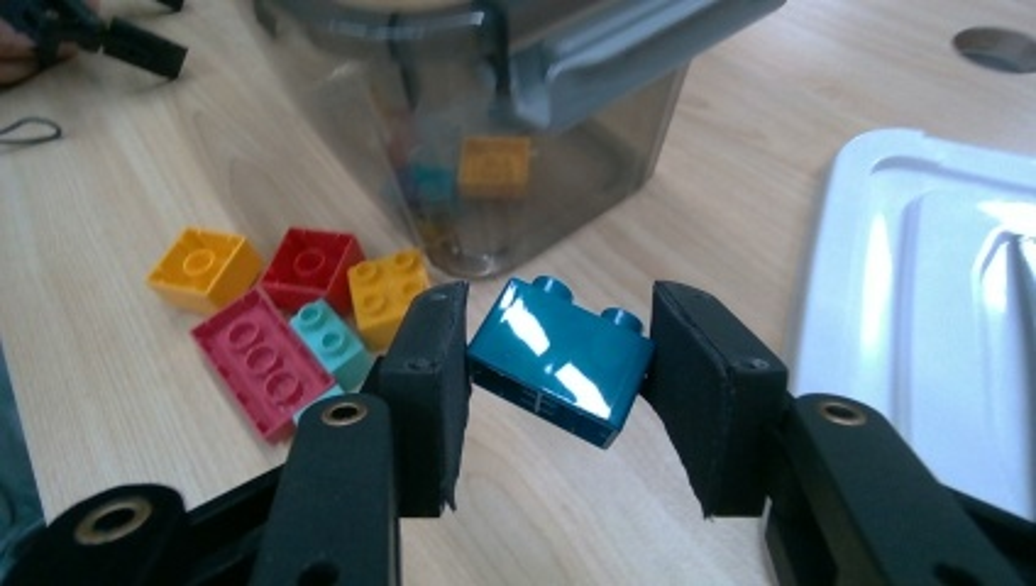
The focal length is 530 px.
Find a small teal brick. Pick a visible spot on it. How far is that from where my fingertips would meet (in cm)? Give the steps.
Where the fingertips would meet: at (558, 323), depth ≈ 11.2 cm
Small teal brick: at (328, 335), depth ≈ 19.8 cm
Forward = object depth - fingertip depth = 19.8 - 11.2 = 8.6 cm
Right of the fingertips ≈ -7.9 cm
Down from the fingertips ≈ 1.0 cm
Distance = √(forward² + right² + down²) = √(8.6² + (-7.9)² + 1.0²) = 11.7 cm
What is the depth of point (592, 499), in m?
0.181
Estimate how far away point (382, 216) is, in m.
0.263
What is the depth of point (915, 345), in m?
0.199
